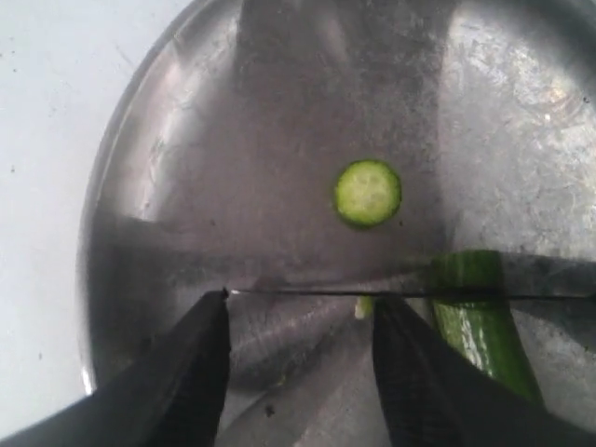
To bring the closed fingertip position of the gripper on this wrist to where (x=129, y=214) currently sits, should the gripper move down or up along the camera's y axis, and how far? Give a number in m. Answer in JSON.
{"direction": "up", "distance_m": 0.028}

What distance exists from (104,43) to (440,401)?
0.500ft

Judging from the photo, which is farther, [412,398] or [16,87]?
[16,87]

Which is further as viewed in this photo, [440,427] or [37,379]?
[37,379]

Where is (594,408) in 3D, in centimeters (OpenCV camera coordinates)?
(10.7, 7.4, 16.6)

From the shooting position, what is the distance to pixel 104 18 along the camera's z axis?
16.2cm

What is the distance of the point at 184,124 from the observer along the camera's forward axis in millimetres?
159

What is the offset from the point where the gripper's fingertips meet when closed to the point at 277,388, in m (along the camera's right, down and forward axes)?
(-0.008, 0.027, 0.027)

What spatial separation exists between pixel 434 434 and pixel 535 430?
17 millimetres

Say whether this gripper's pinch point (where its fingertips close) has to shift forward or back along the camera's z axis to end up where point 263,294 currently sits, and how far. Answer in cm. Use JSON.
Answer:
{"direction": "forward", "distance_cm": 3.1}

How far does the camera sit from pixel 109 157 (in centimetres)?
15.1

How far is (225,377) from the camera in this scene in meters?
0.113

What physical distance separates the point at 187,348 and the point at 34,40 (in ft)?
0.414

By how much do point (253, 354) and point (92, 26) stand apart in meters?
0.124

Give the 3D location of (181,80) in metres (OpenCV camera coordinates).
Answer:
(-0.040, -0.043, 0.161)

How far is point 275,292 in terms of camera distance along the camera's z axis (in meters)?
0.152

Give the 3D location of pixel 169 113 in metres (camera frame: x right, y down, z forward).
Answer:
(-0.044, -0.031, 0.159)

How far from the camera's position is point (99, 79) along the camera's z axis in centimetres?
15.8

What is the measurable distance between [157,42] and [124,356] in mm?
104

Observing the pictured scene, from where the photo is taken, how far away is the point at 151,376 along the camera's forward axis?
78 mm

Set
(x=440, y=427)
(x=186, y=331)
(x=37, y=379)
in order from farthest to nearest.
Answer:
(x=37, y=379), (x=186, y=331), (x=440, y=427)

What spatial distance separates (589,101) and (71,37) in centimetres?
20.3

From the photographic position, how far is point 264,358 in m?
0.147

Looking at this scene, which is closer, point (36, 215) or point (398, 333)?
point (398, 333)

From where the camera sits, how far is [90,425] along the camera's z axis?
6.3 centimetres

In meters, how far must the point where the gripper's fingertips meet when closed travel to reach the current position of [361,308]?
0.042

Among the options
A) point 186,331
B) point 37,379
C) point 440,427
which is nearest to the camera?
point 440,427
